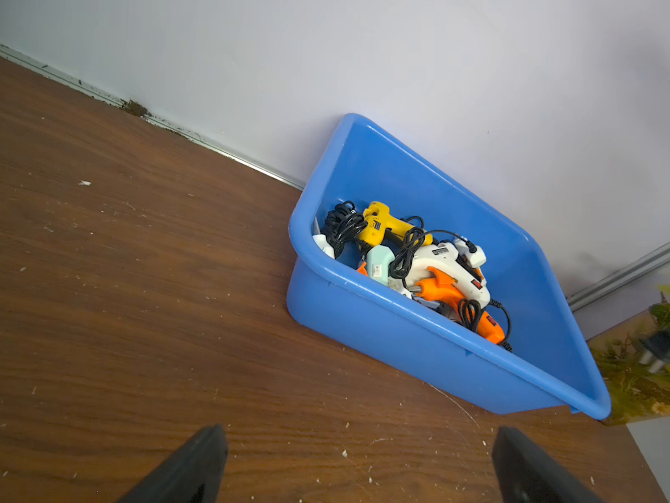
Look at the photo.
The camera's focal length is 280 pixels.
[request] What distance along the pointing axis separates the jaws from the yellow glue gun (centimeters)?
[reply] 33.0 cm
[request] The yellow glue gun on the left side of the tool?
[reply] No
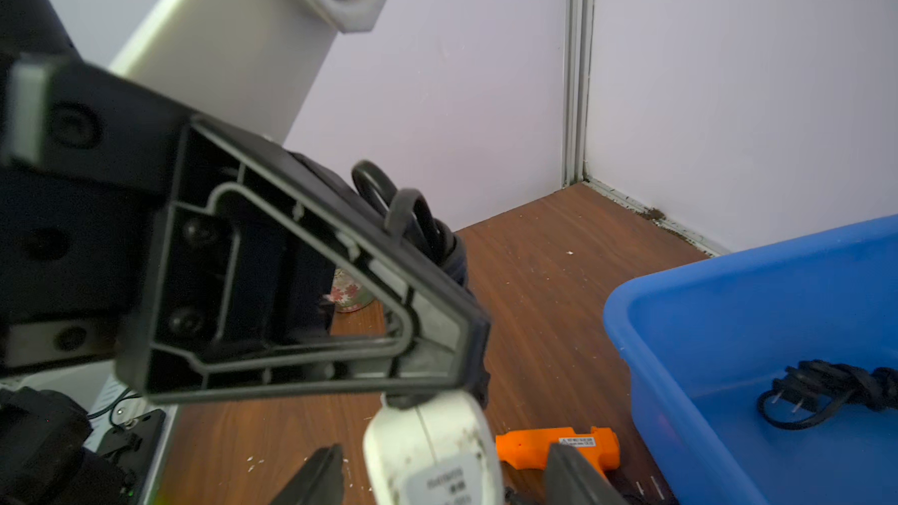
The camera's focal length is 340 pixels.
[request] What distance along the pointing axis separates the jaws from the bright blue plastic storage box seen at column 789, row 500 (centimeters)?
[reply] 8.7 cm
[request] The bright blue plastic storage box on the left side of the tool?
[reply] No
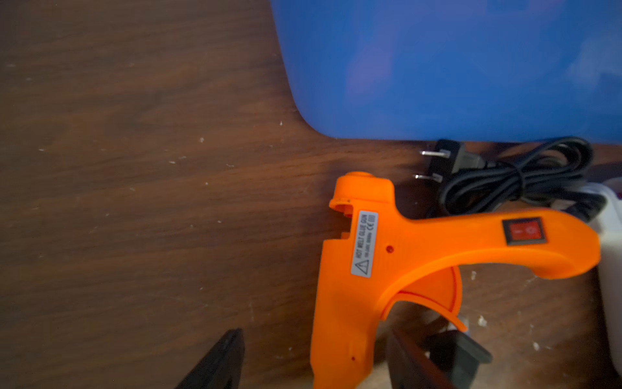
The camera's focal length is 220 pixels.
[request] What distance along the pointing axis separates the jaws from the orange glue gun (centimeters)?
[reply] 1.3 cm
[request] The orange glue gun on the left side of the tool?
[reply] No
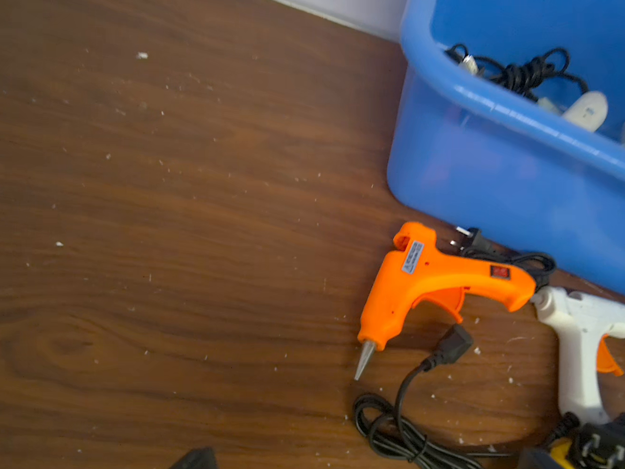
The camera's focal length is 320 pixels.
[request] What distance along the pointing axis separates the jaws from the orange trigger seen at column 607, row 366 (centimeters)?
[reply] 14.1 cm
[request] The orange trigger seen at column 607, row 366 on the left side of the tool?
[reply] No
